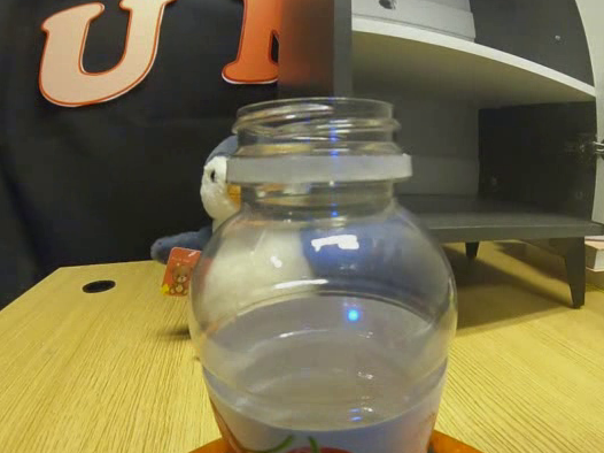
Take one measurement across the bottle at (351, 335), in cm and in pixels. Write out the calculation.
Real size ≈ 6.3 cm
Edges: (193, 335), (454, 335)
Size in the image = 454 - 193 = 261 px
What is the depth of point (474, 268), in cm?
57.6
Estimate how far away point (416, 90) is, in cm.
45.0
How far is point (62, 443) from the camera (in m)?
0.190
